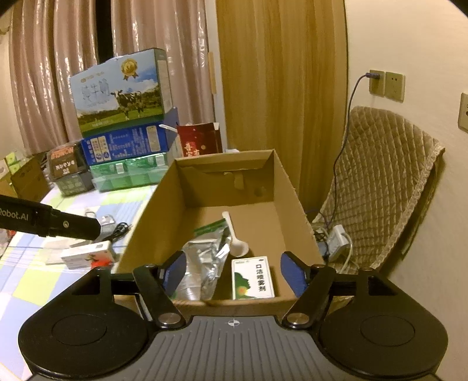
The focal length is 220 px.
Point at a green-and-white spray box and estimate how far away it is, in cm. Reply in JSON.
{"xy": [253, 278], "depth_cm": 29.5}
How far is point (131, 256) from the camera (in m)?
0.232
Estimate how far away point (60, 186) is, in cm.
57.9
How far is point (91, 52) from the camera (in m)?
1.042
